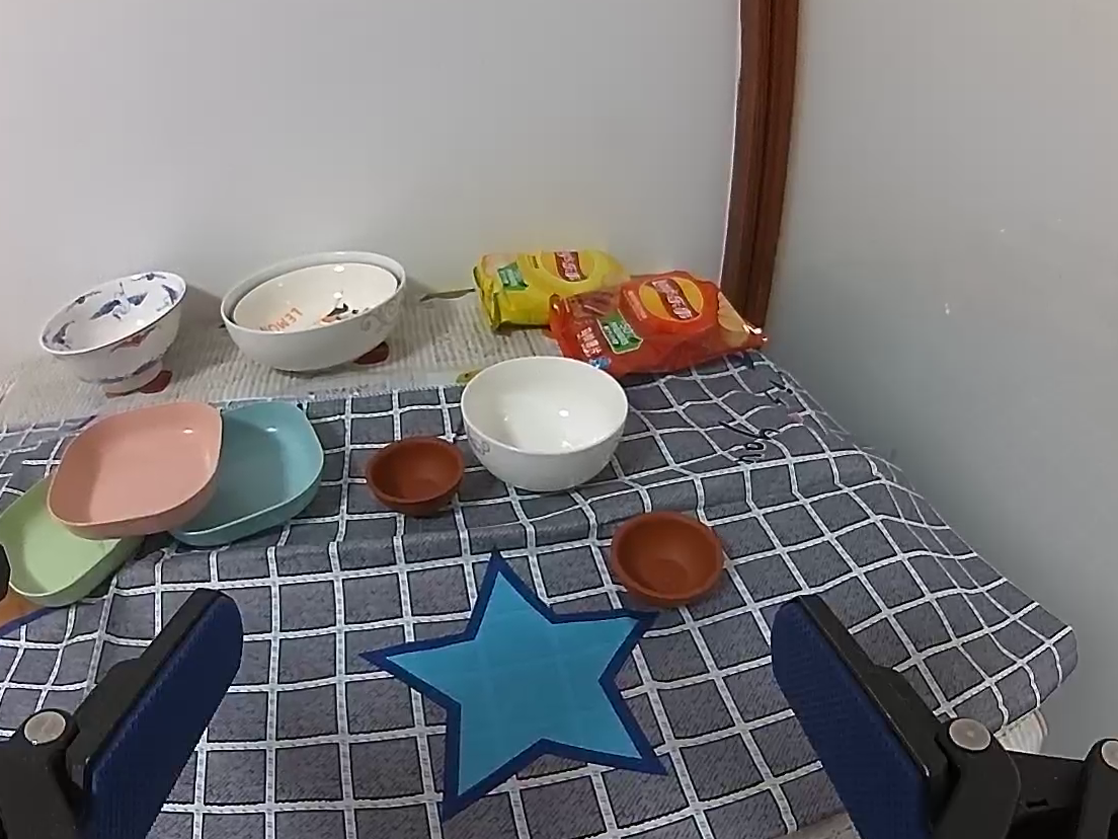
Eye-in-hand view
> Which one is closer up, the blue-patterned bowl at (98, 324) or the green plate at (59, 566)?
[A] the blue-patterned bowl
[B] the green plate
B
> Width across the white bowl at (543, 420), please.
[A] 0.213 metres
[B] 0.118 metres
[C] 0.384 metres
B
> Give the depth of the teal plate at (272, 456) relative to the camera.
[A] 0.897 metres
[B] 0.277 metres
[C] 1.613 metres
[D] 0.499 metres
D
